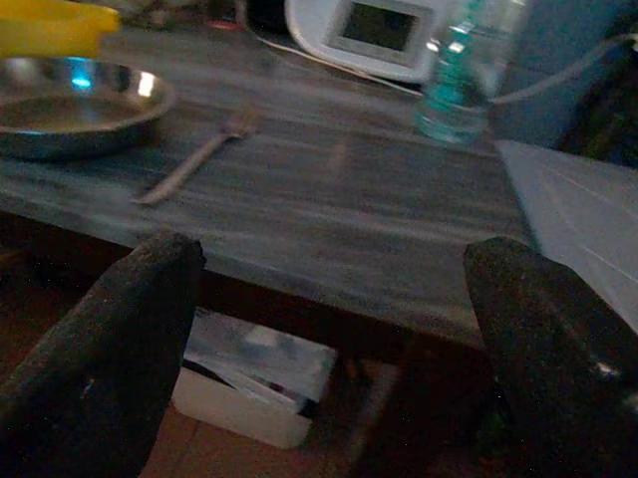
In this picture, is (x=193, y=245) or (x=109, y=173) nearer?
(x=193, y=245)

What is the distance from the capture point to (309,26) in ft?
1.737

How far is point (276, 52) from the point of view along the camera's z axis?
57.7 cm

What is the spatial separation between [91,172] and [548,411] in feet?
0.879

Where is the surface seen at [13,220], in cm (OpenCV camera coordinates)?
(-18.0, -0.6, 23.4)

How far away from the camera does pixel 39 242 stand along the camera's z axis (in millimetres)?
240

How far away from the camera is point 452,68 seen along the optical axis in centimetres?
36.3

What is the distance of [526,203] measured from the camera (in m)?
0.329

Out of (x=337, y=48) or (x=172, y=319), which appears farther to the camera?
(x=337, y=48)

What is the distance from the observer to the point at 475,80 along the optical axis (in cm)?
35.9

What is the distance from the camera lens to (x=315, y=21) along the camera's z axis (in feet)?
1.733

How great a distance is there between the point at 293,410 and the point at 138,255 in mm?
659

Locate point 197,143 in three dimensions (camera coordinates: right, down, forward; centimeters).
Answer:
(-9.3, -6.7, 30.7)

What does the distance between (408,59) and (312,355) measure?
0.489 meters

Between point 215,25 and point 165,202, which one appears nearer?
point 165,202

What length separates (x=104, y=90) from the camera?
1.088ft

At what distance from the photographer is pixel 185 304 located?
0.085 m

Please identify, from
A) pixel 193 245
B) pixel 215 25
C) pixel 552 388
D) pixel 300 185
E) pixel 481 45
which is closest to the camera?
pixel 552 388

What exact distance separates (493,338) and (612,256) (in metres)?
0.259

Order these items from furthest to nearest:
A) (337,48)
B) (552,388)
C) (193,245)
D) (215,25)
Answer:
(215,25)
(337,48)
(193,245)
(552,388)

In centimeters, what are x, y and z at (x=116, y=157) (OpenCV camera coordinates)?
(-13.8, -5.0, 27.1)

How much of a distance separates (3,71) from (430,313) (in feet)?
1.140

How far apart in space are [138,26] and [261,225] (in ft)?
1.615
